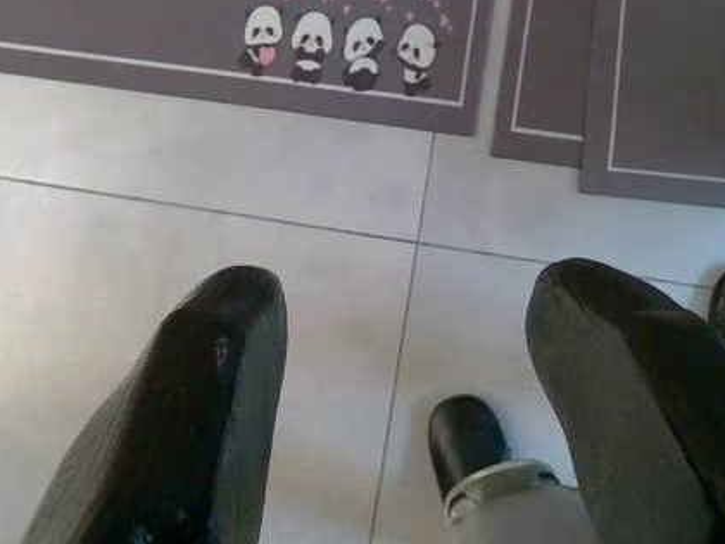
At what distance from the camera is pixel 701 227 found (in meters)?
0.635

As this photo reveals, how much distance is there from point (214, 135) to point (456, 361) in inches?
12.24

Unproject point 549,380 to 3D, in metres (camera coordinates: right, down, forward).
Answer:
(0.028, 0.016, 0.106)

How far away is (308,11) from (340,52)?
51 millimetres

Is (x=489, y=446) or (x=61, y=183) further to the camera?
(x=61, y=183)

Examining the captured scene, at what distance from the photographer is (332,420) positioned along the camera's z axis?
2.151 feet

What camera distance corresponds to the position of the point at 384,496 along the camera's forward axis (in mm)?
651

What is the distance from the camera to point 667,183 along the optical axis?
637mm

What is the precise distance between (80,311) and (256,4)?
33.8cm

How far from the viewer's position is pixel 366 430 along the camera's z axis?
654 mm

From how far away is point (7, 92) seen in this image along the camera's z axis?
0.678 metres

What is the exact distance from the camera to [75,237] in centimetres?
67.2

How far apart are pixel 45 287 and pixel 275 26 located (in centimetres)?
33.3

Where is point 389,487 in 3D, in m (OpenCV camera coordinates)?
(0.024, 0.197, 0.651)

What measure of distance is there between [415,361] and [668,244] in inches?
10.02

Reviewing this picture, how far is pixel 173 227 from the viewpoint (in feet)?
2.186

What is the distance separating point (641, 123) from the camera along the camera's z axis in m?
0.637

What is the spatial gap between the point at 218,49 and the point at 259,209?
16.0cm

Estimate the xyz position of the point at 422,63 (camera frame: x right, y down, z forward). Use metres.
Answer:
(0.056, -0.196, 0.651)
